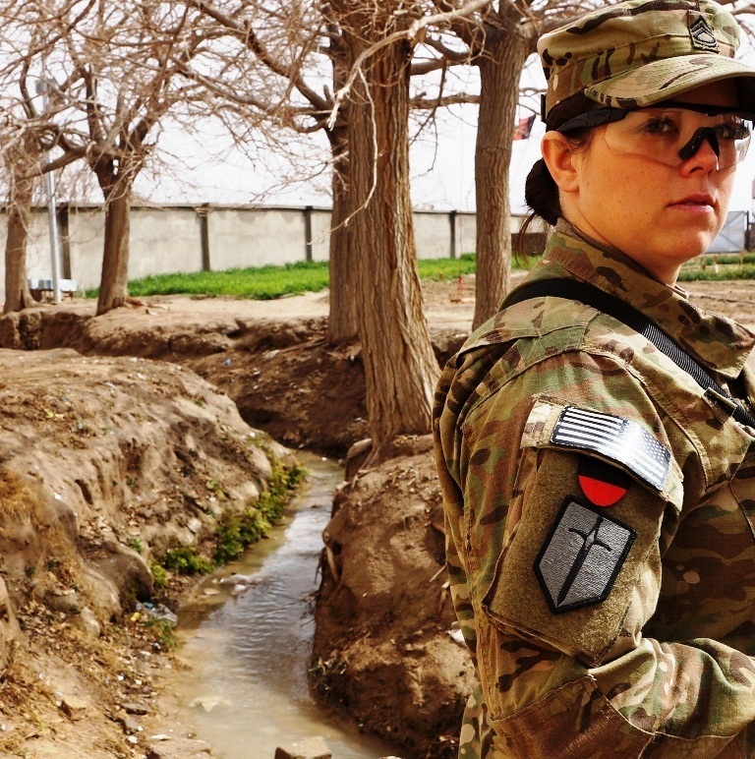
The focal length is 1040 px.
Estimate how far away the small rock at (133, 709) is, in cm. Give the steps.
Edge pixels: (120, 706), (148, 709)
True size ≈ 14.0 cm
Size in pixels = √((148 - 120)² + (709 - 706)²) = 28 px
Depth = focal length × true size / size in pixels = 1040 × 14.0 / 28 = 520.0 cm
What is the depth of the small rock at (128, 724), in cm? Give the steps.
Edge pixels: (122, 713), (135, 734)
True size ≈ 11.6 cm
Size in pixels = √((135 - 122)² + (734 - 713)²) = 25 px
Depth = focal length × true size / size in pixels = 1040 × 11.6 / 25 = 482.6 cm
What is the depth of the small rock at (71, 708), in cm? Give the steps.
Edge pixels: (59, 707), (87, 707)
True size ≈ 12.7 cm
Size in pixels = 87 - 59 = 28 px
Depth = focal length × true size / size in pixels = 1040 × 12.7 / 28 = 471.7 cm
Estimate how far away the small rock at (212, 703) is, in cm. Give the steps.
Edge pixels: (189, 706), (230, 702)
True size ≈ 21.9 cm
Size in pixels = √((230 - 189)² + (706 - 702)²) = 41 px
Depth = focal length × true size / size in pixels = 1040 × 21.9 / 41 = 555.5 cm
